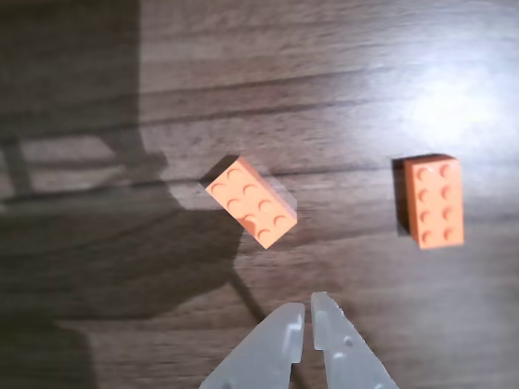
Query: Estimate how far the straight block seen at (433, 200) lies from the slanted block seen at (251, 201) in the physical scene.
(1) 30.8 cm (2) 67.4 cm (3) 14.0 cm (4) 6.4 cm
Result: (4) 6.4 cm
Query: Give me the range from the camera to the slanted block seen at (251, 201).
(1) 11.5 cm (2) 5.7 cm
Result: (1) 11.5 cm
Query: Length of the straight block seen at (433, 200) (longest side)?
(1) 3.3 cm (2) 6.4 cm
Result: (1) 3.3 cm
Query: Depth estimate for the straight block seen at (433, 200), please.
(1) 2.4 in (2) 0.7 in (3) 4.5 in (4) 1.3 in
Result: (3) 4.5 in
